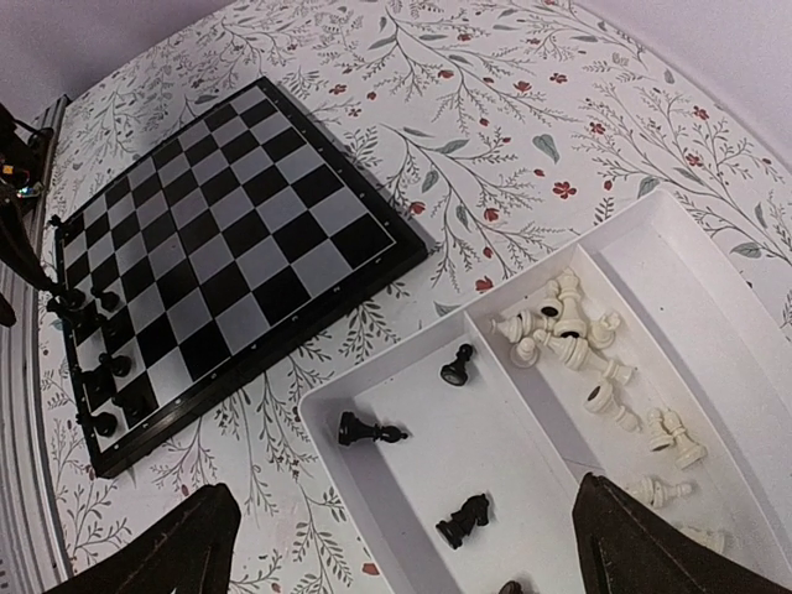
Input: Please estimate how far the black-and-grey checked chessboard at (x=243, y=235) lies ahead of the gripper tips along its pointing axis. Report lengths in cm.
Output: 21.9 cm.
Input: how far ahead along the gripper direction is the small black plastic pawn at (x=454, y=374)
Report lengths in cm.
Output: 12.5 cm.
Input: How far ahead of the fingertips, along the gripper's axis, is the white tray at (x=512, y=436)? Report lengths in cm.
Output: 10.2 cm.
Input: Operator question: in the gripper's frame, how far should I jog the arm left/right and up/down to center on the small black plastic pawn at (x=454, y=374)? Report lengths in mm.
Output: 30 mm to the right / 50 mm down.
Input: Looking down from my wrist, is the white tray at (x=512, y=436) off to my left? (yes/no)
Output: No.
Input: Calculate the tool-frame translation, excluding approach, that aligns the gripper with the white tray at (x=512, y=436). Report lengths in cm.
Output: 6.3 cm to the right / 7.7 cm down.
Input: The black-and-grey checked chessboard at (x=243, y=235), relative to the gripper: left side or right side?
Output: Left.
